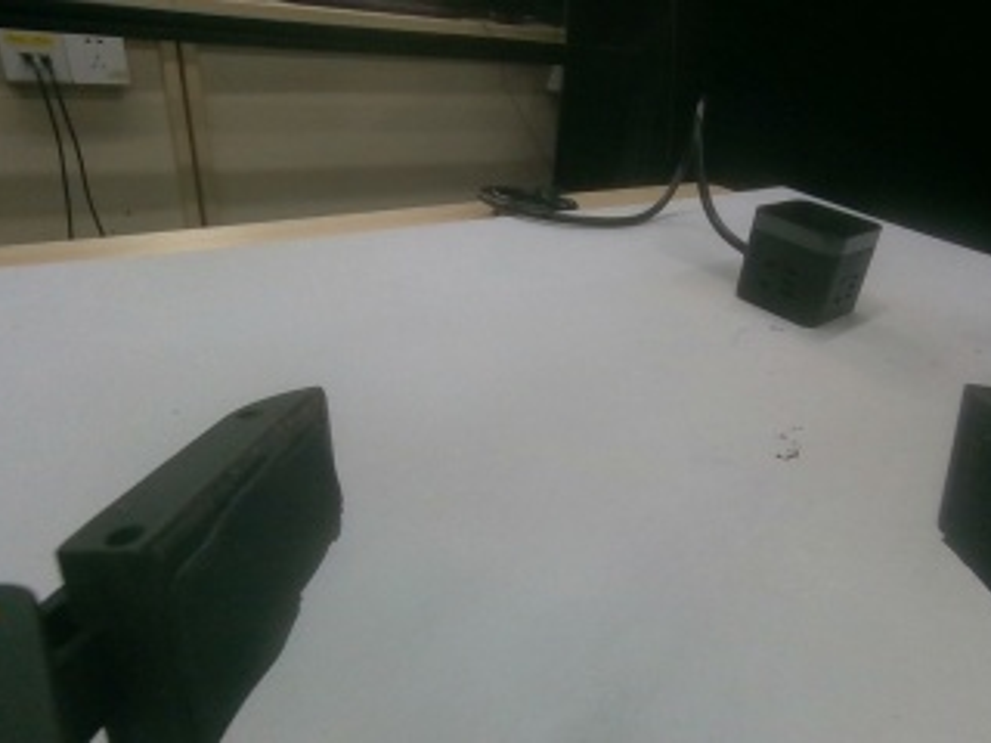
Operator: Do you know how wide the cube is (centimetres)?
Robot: Roughly 7.5 centimeters.
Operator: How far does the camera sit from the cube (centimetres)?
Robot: Roughly 38.1 centimeters.
